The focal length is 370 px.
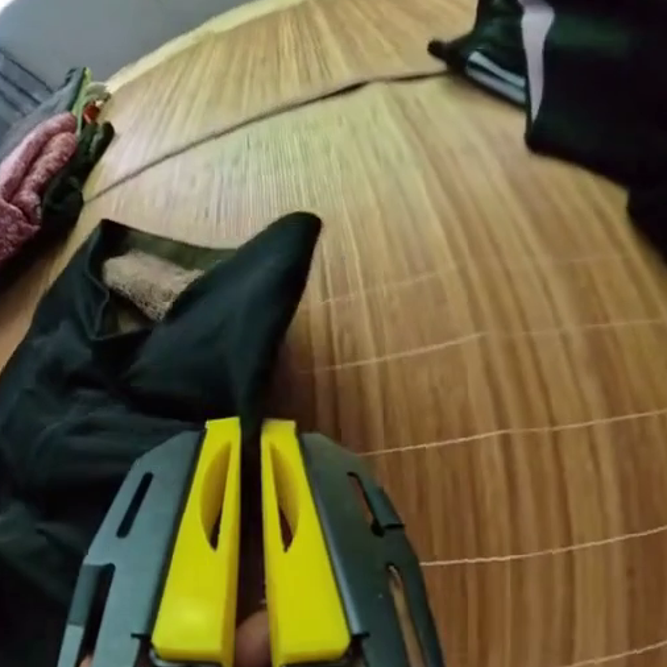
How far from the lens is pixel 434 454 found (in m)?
0.19

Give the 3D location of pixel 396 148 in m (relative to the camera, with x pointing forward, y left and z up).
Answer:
(0.326, -0.061, 0.170)

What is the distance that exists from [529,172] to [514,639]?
321 millimetres

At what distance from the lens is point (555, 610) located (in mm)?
136

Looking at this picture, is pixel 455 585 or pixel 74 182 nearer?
pixel 455 585

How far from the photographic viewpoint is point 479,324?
0.738 feet

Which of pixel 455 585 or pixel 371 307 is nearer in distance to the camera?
pixel 455 585

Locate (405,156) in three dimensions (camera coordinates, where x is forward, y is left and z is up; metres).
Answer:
(0.317, -0.067, 0.158)

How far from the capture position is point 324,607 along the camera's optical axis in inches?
2.19

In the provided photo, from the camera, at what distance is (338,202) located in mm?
309

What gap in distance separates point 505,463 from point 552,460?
0.03m

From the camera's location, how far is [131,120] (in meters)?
0.61

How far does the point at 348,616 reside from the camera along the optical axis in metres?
0.05

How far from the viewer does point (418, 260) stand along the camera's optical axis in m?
0.26

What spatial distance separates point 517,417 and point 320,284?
15.7 centimetres

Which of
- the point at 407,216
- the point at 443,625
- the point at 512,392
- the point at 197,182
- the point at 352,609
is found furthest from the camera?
the point at 197,182

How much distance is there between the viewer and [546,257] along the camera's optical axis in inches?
9.34

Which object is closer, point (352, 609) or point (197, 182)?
point (352, 609)

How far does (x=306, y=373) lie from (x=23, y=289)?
0.51 meters

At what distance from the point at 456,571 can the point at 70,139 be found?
0.79 meters

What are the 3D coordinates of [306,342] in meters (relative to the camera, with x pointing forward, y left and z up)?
(0.250, 0.018, -0.005)

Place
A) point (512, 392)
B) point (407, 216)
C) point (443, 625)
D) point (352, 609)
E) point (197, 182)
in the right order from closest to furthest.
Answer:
point (352, 609)
point (443, 625)
point (512, 392)
point (407, 216)
point (197, 182)

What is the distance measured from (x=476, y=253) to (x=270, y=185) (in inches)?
7.89
